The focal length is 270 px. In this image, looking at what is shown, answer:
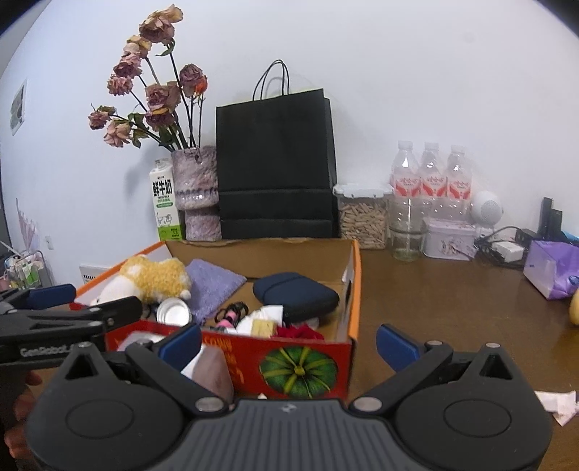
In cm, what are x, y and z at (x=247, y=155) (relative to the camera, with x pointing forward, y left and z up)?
(54.0, 9.1, 22.6)

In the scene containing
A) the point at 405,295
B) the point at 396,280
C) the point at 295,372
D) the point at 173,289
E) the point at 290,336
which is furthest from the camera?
the point at 396,280

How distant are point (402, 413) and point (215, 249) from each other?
414 mm

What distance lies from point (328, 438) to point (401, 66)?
2.243 ft

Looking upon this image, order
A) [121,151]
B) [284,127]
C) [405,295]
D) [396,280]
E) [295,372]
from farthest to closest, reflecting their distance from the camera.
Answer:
[121,151]
[284,127]
[396,280]
[405,295]
[295,372]

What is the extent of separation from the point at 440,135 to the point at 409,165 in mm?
121

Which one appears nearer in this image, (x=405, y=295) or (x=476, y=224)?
(x=405, y=295)

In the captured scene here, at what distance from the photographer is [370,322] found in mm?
307

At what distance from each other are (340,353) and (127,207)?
95.0cm

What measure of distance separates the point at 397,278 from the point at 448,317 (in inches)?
4.95

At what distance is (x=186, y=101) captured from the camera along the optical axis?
487 millimetres

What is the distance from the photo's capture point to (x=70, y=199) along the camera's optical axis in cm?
93.5

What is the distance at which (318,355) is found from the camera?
0.18 meters

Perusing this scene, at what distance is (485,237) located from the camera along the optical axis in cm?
48.3

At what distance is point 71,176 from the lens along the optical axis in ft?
2.90

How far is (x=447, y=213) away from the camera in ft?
1.65

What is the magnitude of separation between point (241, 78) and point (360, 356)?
2.235 feet

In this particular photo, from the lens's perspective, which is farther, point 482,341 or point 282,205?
point 282,205

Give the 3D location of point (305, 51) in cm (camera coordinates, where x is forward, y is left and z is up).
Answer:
(50.5, -3.7, 50.7)

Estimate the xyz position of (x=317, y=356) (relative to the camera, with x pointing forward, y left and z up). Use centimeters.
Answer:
(17.9, -1.9, -6.6)

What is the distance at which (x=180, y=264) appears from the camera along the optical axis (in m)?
0.33

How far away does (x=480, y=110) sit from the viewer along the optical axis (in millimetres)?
437

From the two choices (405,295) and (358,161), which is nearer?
(405,295)
